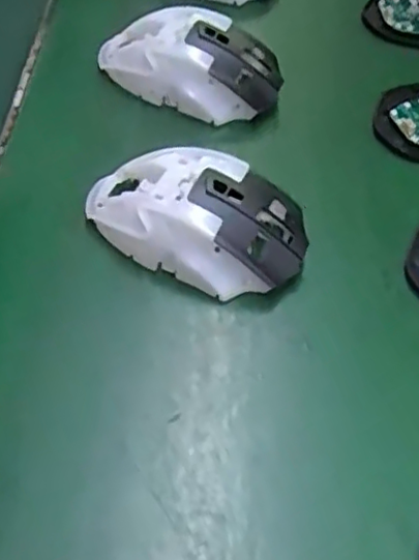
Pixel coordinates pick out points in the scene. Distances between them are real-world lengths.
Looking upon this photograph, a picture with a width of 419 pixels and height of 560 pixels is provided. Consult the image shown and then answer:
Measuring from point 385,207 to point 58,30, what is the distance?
0.811ft

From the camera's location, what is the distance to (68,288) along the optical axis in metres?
0.349

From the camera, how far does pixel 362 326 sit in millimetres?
334

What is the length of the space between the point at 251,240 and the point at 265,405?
8.0 centimetres

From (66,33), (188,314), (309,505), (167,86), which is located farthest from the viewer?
(66,33)

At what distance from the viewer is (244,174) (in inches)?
13.75

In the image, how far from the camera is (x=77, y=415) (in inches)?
12.32

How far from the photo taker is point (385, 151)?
0.421 metres

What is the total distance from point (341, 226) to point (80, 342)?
153mm

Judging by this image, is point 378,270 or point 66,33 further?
point 66,33

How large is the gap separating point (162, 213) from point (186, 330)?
0.058 m

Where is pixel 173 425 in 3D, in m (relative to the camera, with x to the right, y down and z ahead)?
(-0.016, 0.064, 0.302)

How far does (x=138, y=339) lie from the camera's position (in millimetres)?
334

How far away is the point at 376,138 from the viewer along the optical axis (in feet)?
1.402

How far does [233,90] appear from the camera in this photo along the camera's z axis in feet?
1.347

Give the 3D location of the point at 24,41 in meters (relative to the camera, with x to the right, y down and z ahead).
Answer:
(-0.118, -0.151, 0.438)

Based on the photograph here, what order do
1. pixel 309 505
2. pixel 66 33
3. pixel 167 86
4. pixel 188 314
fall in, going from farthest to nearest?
pixel 66 33
pixel 167 86
pixel 188 314
pixel 309 505

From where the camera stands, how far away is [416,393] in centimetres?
31.4

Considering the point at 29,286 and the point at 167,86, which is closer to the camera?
the point at 29,286

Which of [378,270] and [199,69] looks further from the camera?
[199,69]

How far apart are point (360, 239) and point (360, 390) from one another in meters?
0.093

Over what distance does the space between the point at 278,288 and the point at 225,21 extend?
187 mm

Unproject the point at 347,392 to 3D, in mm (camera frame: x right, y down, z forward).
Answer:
(63, 51, 311)
